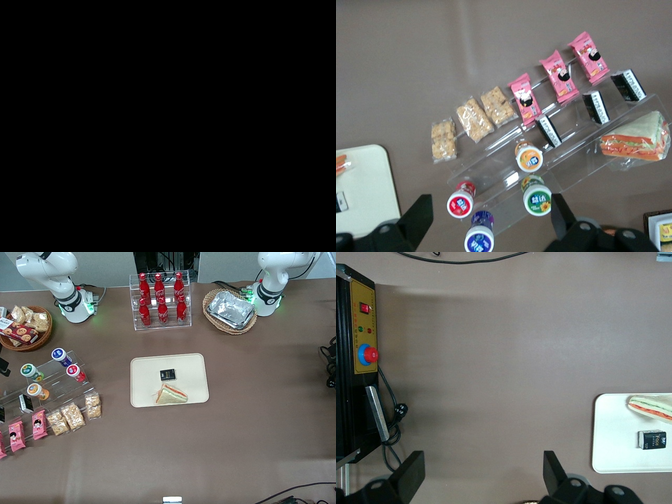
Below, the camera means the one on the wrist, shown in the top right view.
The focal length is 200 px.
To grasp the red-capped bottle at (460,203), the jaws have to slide left.
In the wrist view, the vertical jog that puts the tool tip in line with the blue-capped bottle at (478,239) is 185 millimeters down.
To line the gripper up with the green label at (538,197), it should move 68 millimeters right and 106 millimeters down.
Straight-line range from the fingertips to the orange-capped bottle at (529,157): 278 millimeters.
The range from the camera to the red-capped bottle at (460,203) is 433 millimeters.
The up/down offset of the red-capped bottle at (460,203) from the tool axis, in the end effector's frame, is 147 millimeters down.
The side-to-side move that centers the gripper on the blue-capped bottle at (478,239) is 42 millimeters left.
